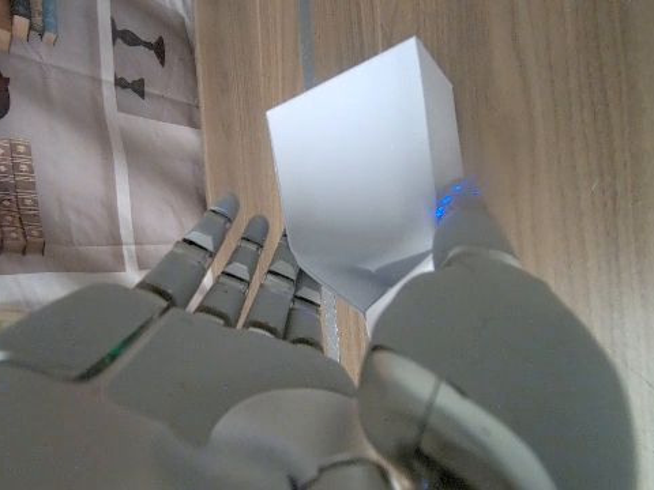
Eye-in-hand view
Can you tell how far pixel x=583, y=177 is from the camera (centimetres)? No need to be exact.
22 cm from the camera.
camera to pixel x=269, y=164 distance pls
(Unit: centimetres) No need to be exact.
40 cm.
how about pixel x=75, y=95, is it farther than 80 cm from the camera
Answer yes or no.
no
